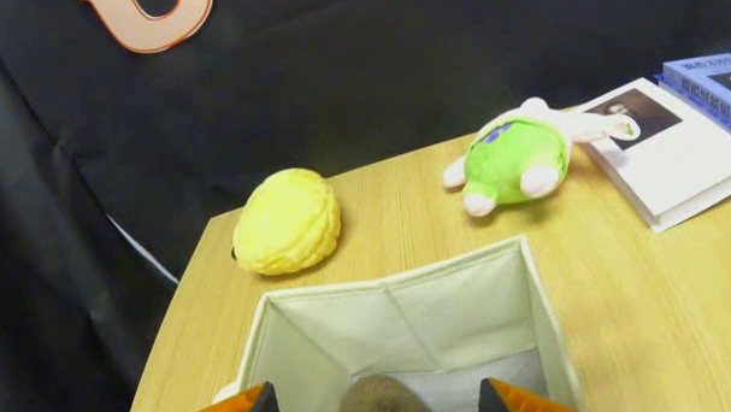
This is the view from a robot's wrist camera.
How far does pixel column 607, row 119 sit from the wooden table seen at column 654, row 309? Answer: about 0.243 metres
Report the point-to-point distance between pixel column 176, row 46 and the yellow round plush seen at column 287, row 222. Answer: about 0.504 metres
Let me know how far beyond pixel column 607, row 119 the yellow round plush seen at column 287, row 222 sits along the viewing direction. Answer: about 0.101 metres
How far off is pixel column 600, row 271 from whoever took this picture? Answer: about 0.351 metres
For this image, determine the depth of the wooden table seen at column 654, row 309. Answer: about 0.286 metres
Pixel column 273, row 213 and pixel column 176, row 46: which one is nearer to the camera? Answer: pixel column 273, row 213
